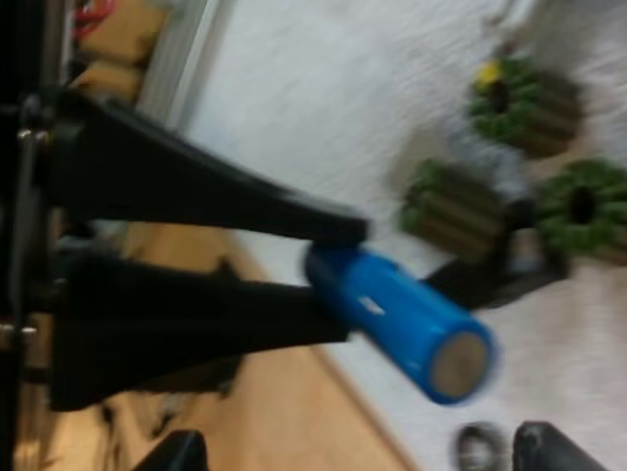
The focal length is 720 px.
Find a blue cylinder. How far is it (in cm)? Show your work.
Position in the image: (440, 347)
Endpoints: (374, 341), (424, 285)
Span in the image = sqrt((424 - 374)**2 + (341 - 285)**2) = 75 px
Actual span ~ 1.6 cm
Distance from the camera = focal length * actual span / span in the image = 720 * 1.6 / 75 = 15.4 cm
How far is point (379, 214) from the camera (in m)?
0.445
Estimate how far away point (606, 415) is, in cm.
31.7
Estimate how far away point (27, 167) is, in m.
0.151
